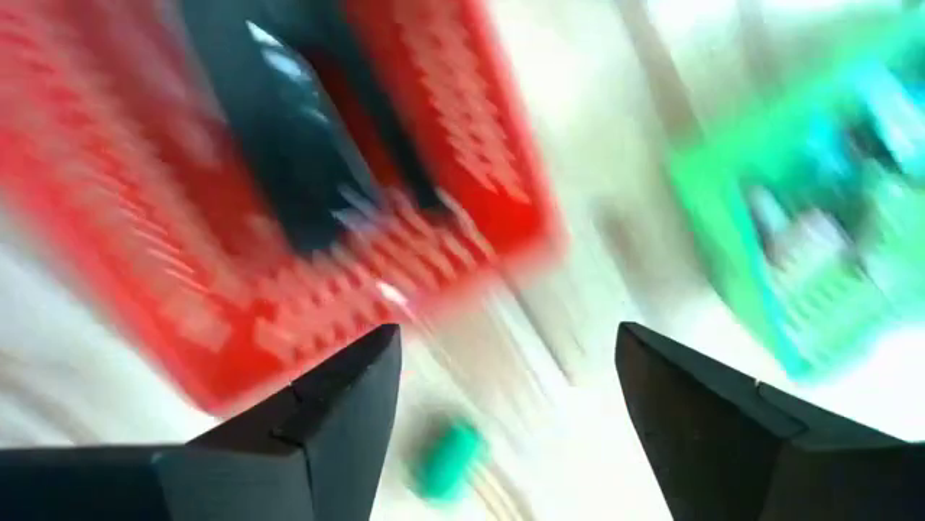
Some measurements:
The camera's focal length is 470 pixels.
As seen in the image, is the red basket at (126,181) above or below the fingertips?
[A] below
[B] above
B
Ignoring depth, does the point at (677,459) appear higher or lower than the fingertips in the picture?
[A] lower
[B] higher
A
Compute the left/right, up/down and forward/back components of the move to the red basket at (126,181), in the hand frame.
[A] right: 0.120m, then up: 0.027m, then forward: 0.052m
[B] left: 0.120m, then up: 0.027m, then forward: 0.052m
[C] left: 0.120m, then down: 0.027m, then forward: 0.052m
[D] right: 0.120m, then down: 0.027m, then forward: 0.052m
B
